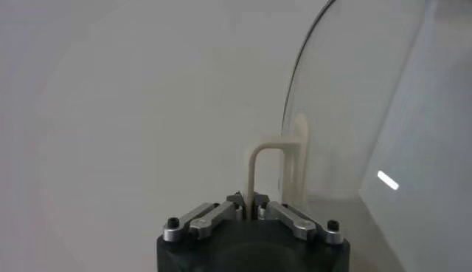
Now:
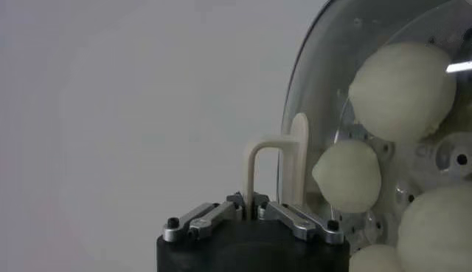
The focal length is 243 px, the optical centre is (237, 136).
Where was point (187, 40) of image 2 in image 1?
out of view
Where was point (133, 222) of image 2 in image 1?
[175, 34]
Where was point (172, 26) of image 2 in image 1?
out of view
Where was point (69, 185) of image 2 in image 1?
out of view
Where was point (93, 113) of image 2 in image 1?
out of view
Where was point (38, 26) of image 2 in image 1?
out of view
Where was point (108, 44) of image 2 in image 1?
out of view
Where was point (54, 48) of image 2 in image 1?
out of view
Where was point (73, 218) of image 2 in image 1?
[111, 26]
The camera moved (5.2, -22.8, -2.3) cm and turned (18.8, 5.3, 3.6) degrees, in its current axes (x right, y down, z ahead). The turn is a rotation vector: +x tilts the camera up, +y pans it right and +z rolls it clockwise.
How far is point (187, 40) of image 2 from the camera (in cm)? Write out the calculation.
Match in image 1: out of view, so can't triangulate
Depth ~ 50.3 cm
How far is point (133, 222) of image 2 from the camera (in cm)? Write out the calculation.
Match in image 1: (175, 34)
Lens distortion: small
With the camera's turn undone = (175, 34) rotated by (-18.8, -5.3, -3.6) degrees = (152, 122)
Shift in y = 122 - 222 = -100 px
Pixels from centre = 122 - 136 = -14 px
Depth = (focal length * move down - pixels from centre * move ahead) / shift = (243 * (-22.8) - (-14) * (-2.3)) / (-100) = (-5540.4 - 32.2) / (-100) = -5572.6 / (-100) = 55.7 cm
